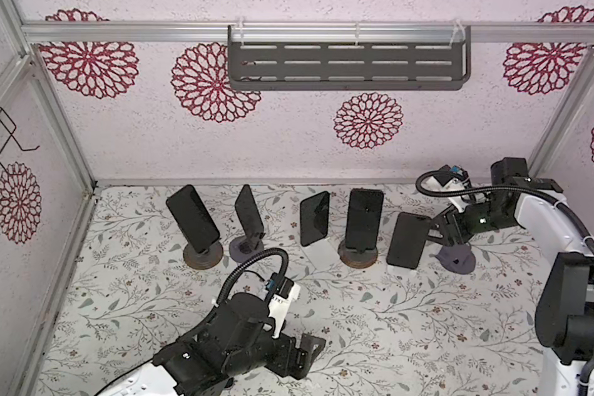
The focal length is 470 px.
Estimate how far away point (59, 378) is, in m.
0.901
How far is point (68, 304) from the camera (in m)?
1.009
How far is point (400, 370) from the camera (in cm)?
91.4
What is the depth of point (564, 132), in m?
1.128
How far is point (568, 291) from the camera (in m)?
0.566
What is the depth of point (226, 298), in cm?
60.3
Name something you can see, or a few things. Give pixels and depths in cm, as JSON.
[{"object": "wooden round phone stand", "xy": [196, 260], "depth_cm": 106.2}, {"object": "dark purple folding stand", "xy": [460, 259], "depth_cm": 103.1}, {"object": "white phone stand", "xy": [323, 257], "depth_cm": 108.5}, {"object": "wooden round stand grey plate", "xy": [357, 259], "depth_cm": 108.1}, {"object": "purple round phone stand", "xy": [240, 248], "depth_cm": 108.9}]
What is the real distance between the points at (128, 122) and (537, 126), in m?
1.010
